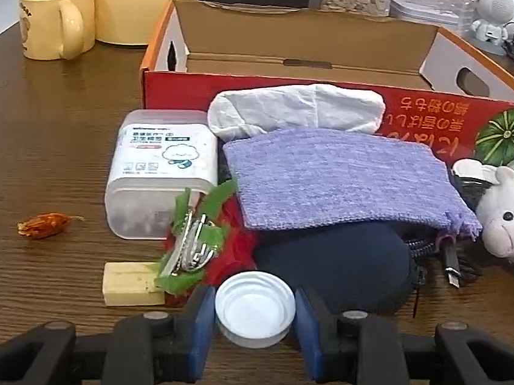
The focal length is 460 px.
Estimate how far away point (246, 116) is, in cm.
28.2
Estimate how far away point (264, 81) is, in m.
0.293
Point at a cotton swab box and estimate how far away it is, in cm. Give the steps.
Position in the image: (163, 168)
Edges: (107, 174), (218, 176)
Apparent size = √((218 − 107)² + (176 − 174)²) = 111 px
Physical size ≈ 6.2 cm
Distance = focal length × physical size / apparent size = 460 × 6.2 / 111 = 25.7 cm
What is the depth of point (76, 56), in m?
0.496
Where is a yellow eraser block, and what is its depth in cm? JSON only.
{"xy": [130, 285], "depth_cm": 21.5}
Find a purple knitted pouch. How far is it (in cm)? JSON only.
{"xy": [333, 183], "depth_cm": 23.4}
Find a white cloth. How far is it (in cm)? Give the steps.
Position in the image: (297, 107)
Edges: (208, 115), (385, 106)
Apparent size = √((385 − 208)² + (115 − 106)²) = 177 px
Physical size ≈ 11.4 cm
Distance = focal length × physical size / apparent size = 460 × 11.4 / 177 = 29.6 cm
